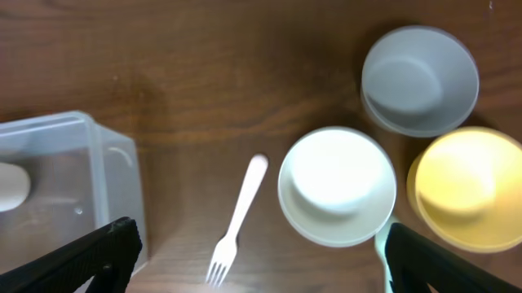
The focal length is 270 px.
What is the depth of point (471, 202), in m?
0.30
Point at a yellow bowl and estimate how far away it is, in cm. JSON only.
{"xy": [469, 187], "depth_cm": 30.0}
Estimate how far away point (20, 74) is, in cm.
36.9
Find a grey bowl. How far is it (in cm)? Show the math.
Position in the image: (420, 78)
Endpoints: (420, 26), (420, 137)
Span in pixels = 137 - 26 = 111 px
Actual span: about 11.9 cm
Depth = focal length * actual span / span in pixels = 270 * 11.9 / 111 = 28.9 cm
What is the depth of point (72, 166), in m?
0.34
